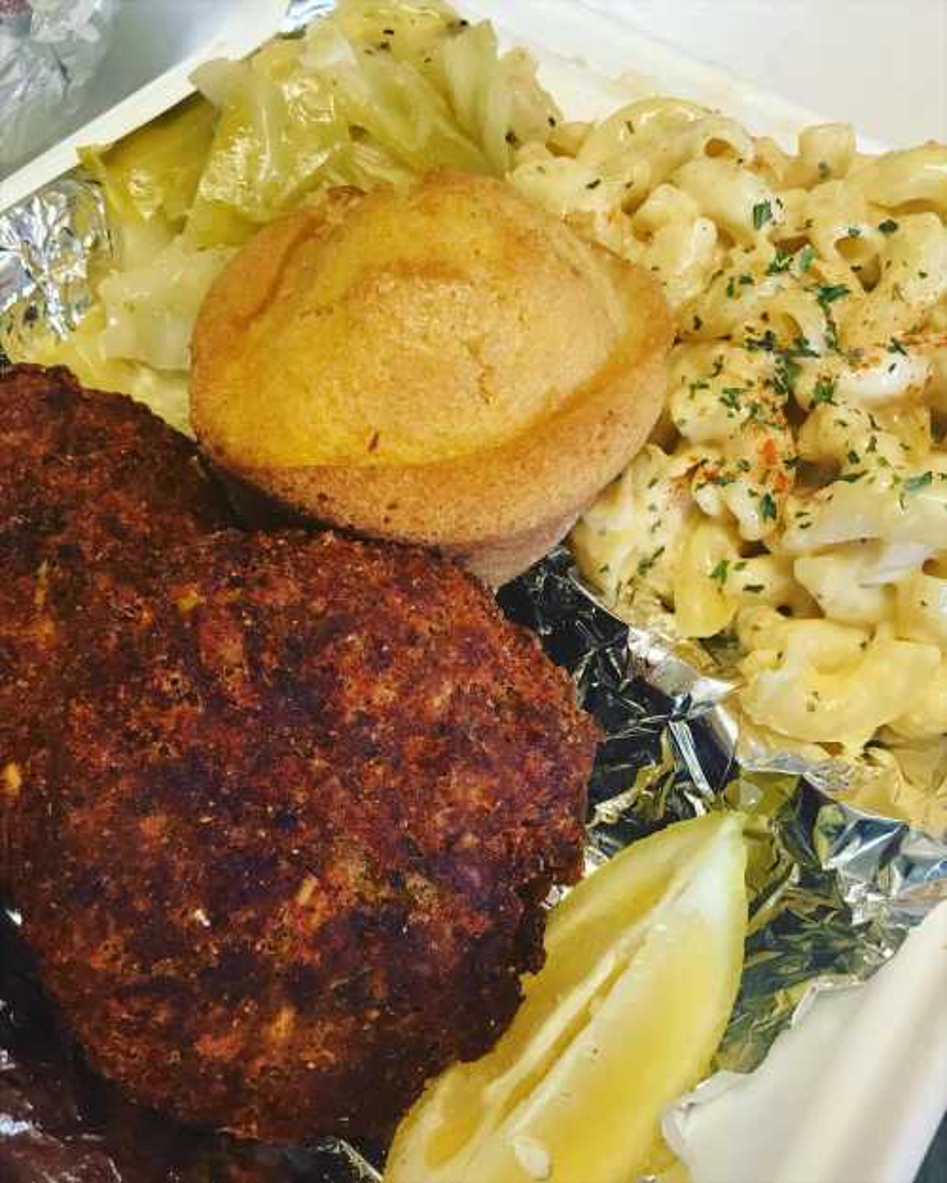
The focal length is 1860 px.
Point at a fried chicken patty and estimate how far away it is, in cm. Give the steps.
Position in the image: (302, 828)
Edge pixels: (211, 1123), (393, 549)
Apparent size = sqrt((393 - 211)^2 + (1123 - 549)^2) = 602 px
Physical size: about 8.6 cm
Depth = focal length * physical size / apparent size = 1860 * 8.6 / 602 = 26.6 cm
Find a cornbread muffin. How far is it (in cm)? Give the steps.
Position in the image: (430, 370)
Edge pixels: (196, 351), (661, 385)
Apparent size = sqrt((661 - 196)^2 + (385 - 351)^2) = 466 px
Physical size: about 7.3 cm
Depth = focal length * physical size / apparent size = 1860 * 7.3 / 466 = 29.1 cm
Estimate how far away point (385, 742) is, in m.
0.267
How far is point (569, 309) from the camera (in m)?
0.293
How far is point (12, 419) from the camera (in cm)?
30.7
